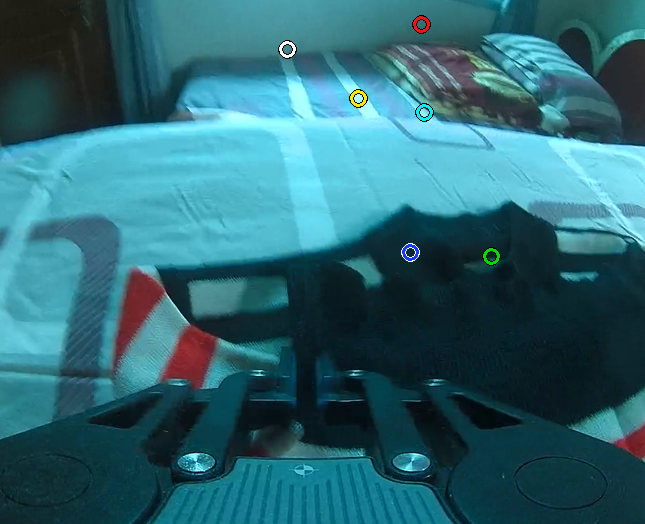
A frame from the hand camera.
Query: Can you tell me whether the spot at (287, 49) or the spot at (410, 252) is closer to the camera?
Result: the spot at (410, 252)
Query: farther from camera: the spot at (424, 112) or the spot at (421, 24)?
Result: the spot at (421, 24)
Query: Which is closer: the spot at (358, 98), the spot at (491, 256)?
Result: the spot at (491, 256)
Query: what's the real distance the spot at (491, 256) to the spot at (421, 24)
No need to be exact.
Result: about 178 cm
